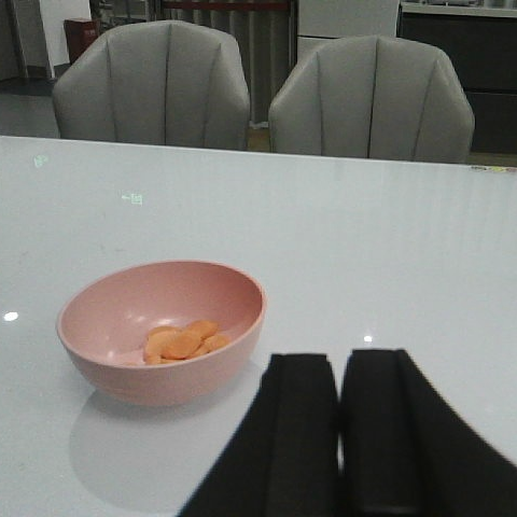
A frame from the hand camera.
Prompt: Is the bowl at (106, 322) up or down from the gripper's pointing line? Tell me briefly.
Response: Shift down.

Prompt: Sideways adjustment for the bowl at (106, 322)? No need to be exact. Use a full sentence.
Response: The arm's lateral step to align the jaws with the bowl at (106, 322) is 16 cm left.

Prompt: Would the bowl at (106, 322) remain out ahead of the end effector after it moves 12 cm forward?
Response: Yes

